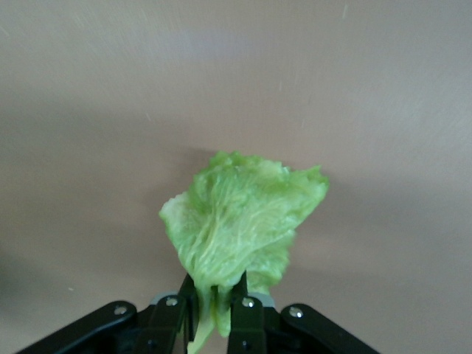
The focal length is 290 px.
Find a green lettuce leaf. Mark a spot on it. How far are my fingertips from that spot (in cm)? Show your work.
Where the fingertips would meet: pixel (219, 282), depth ≈ 16.4 cm
Green lettuce leaf: pixel (230, 226), depth ≈ 13.5 cm
Ahead = object depth - fingertip depth = 13.5 - 16.4 = -2.9 cm
Right of the fingertips ≈ 0.7 cm
Down from the fingertips ≈ -3.7 cm
Distance = sqrt(ahead^2 + right^2 + down^2) = sqrt((-2.9)^2 + 0.7^2 + (-3.7)^2) = 4.8 cm
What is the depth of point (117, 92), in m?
0.165
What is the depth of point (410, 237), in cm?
17.7
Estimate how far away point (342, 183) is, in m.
0.171
